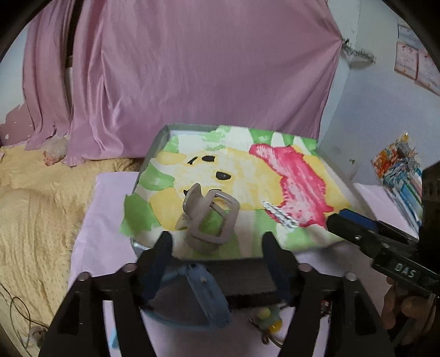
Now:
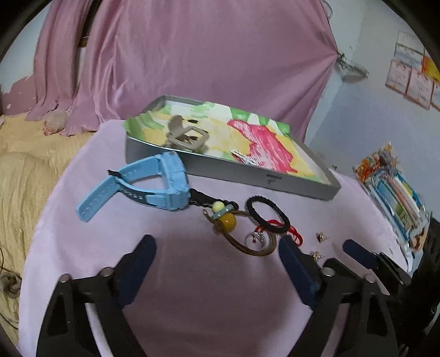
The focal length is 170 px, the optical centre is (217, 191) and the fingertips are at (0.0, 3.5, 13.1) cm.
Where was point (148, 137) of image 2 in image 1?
[158, 213]
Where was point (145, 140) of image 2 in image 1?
[156, 227]
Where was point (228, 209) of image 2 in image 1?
[276, 316]
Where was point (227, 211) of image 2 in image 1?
[276, 319]
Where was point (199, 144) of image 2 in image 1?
[231, 231]
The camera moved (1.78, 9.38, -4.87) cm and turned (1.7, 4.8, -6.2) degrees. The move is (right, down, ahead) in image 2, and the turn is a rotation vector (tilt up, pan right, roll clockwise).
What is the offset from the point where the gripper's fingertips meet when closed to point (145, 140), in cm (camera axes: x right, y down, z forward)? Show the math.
In image 1: (156, 227)
Lens distortion: too large to triangulate
Depth: about 20.3 cm
Right of the camera: about -9.6 cm
Down from the camera: about -6.8 cm
From the fingertips = (right, down, depth) - fingertips = (-9.6, -6.8, 20.3) - (0.0, 3.5, 13.1) = (-9.6, -10.3, 7.2) cm
Is that point where the fingertips would close? no
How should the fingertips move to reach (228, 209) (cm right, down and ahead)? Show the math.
In image 1: (276, 316)
Lens distortion: too large to triangulate
Depth: about 15.5 cm
Right of the camera = (x - centre x) * depth / focal length = (228 - 217) * 15.5 / 170 = 1.0 cm
Down from the camera = (y - centre y) * depth / focal length = (209 - 191) * 15.5 / 170 = 1.6 cm
From the fingertips = (right, down, depth) - fingertips = (1.0, 1.6, 15.5) - (0.0, 3.5, 13.1) = (1.0, -1.9, 2.4) cm
Is that point where the fingertips would close? no
